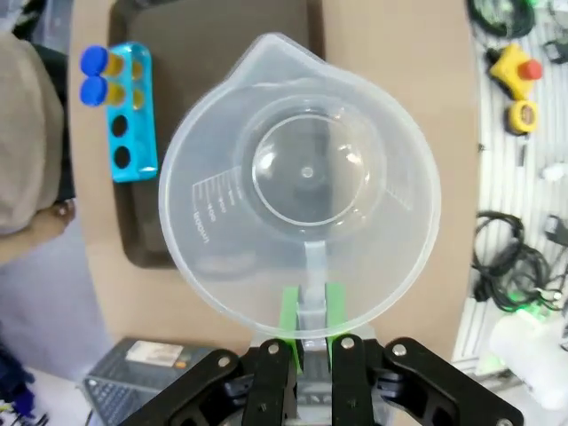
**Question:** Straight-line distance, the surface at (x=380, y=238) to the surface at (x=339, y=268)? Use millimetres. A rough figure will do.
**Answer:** 24

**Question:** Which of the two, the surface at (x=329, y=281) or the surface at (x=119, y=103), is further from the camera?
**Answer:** surface at (x=119, y=103)

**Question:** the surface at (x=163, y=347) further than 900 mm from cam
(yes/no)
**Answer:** no

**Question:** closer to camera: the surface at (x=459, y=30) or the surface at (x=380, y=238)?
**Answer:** surface at (x=380, y=238)

